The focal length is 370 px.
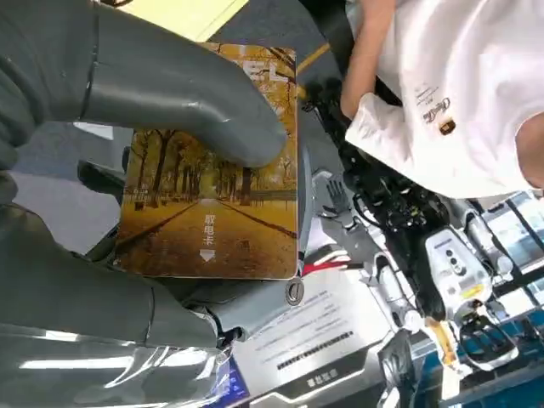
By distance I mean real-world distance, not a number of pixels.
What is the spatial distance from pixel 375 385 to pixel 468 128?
22.700 feet

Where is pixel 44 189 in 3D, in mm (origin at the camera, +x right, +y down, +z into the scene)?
(-1203, -74, 1930)

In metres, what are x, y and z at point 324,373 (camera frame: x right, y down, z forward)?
(0.981, 3.188, 6.866)

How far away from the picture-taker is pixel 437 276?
5.489ft

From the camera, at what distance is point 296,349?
23.185ft

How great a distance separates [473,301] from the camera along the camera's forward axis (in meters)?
1.643

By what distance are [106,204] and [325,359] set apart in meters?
5.812

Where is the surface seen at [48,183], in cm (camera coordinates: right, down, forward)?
(-116.5, -10.8, 189.8)

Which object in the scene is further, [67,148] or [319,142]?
[319,142]

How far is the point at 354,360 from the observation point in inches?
268.01

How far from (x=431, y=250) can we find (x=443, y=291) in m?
0.189

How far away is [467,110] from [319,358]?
693.1 centimetres

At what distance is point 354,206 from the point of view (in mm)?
1924

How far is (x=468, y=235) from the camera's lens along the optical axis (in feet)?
6.119

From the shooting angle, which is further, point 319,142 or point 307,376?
point 307,376

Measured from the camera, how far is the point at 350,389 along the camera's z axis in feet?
21.940

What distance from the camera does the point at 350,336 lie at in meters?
6.923

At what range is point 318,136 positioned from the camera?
2888mm

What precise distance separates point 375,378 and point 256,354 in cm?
226.8

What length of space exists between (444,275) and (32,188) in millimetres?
2066

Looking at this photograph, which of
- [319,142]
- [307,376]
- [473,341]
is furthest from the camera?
[307,376]

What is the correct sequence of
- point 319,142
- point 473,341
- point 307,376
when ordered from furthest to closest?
point 307,376 > point 319,142 > point 473,341
